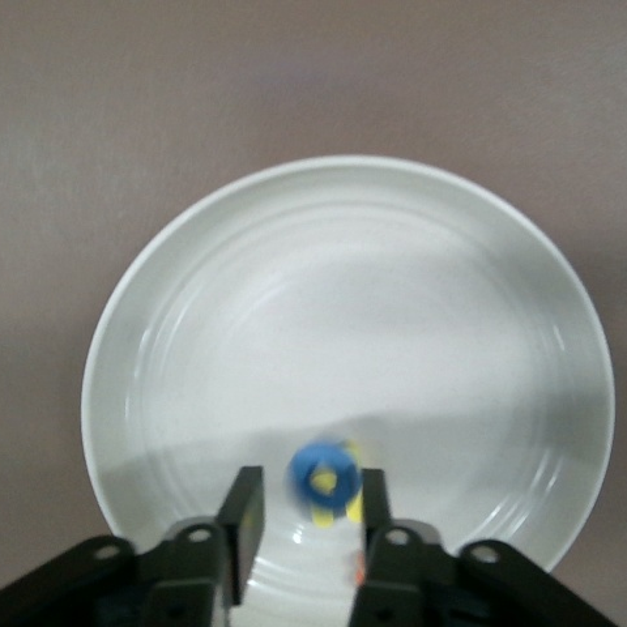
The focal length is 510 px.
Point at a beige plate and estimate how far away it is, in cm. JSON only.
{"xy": [345, 289], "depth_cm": 20.0}
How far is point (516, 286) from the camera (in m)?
0.195
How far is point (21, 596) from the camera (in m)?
0.097
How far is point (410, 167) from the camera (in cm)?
17.4
